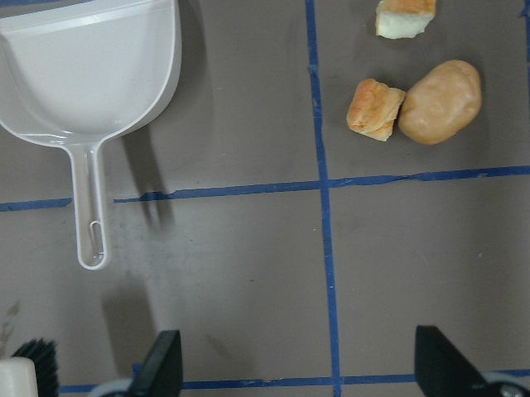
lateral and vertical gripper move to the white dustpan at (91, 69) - left by 21.6 centimeters, then up by 17.4 centimeters
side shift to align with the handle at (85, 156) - left by 19.8 centimeters
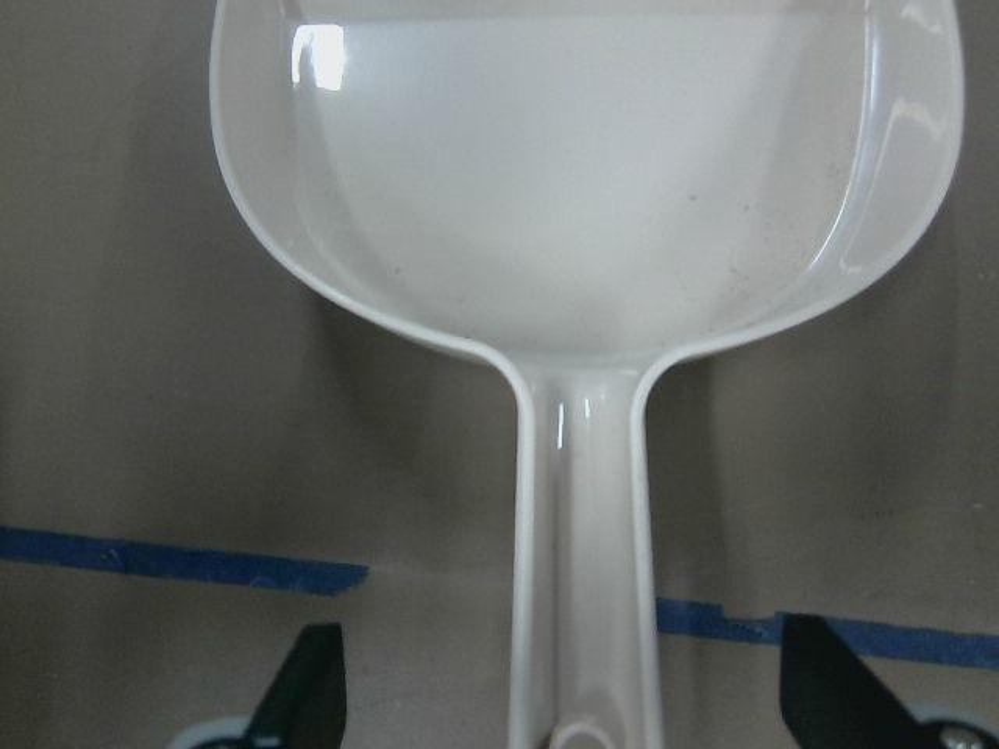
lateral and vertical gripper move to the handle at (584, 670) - right by 0.5 centimeters, then down by 0.2 centimeters
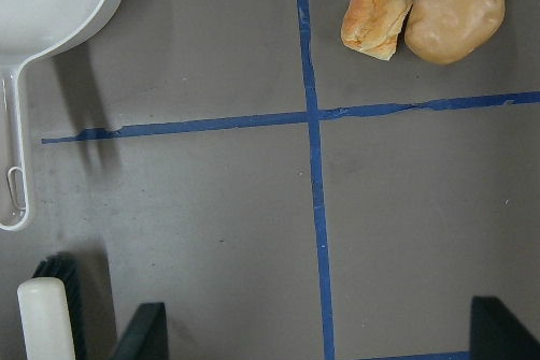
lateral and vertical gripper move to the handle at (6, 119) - left by 22.2 centimeters, then up by 4.1 centimeters
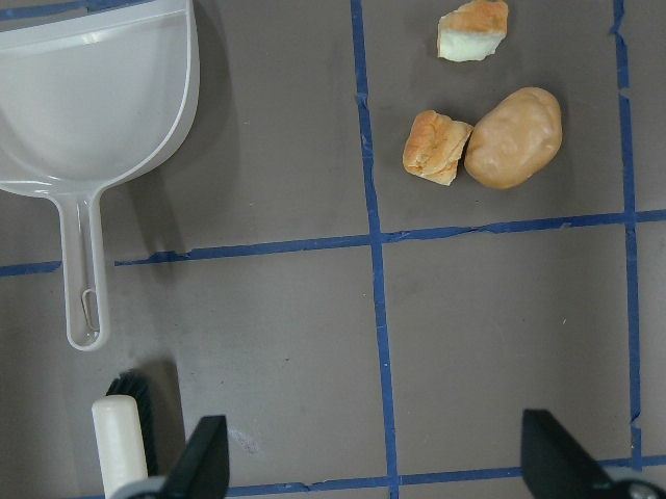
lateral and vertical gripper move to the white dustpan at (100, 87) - left by 23.0 centimeters, then up by 17.5 centimeters
